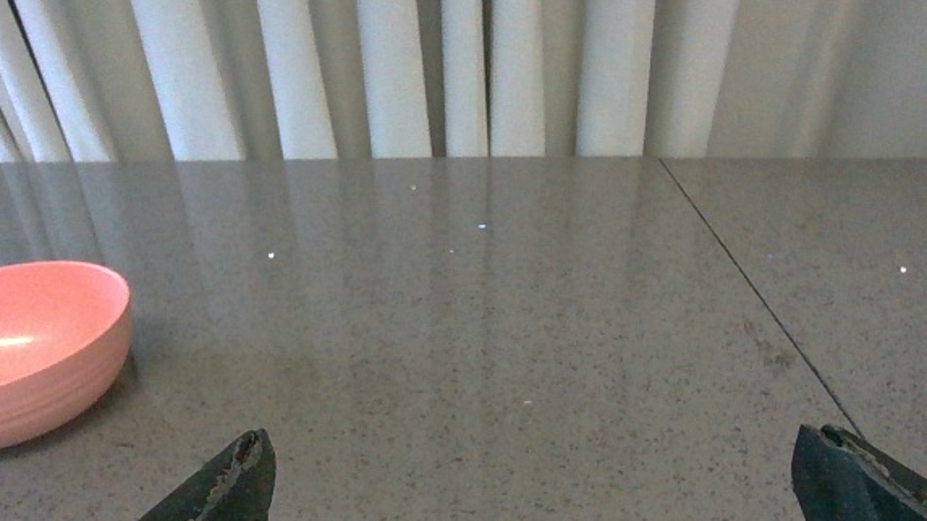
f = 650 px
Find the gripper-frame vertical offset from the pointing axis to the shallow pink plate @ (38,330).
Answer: Move 13.6 cm down.
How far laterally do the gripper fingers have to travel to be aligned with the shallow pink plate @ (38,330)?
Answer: Looks like 26.0 cm left.
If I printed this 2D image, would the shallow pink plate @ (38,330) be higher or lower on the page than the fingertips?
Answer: In the 2D image, the shallow pink plate @ (38,330) appears higher than the fingertips.
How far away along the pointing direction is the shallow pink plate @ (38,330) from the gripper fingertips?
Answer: 24.2 cm forward.
